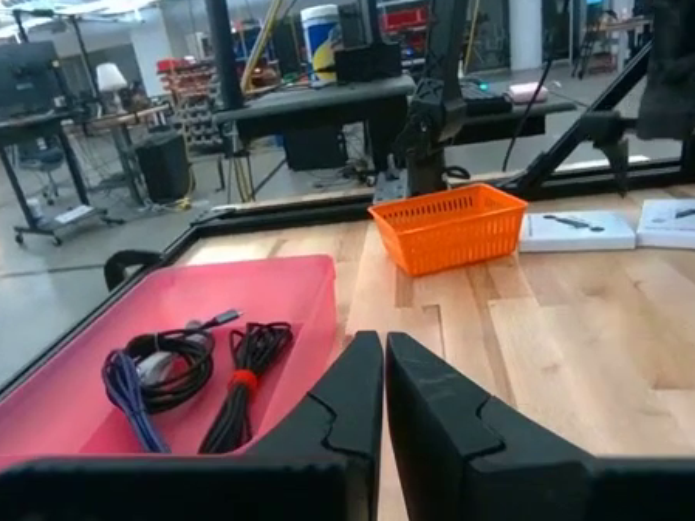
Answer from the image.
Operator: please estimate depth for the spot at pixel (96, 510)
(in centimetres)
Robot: 3 centimetres
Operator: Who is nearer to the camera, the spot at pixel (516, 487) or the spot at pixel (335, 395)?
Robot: the spot at pixel (516, 487)
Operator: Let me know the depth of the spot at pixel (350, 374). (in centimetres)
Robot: 8 centimetres
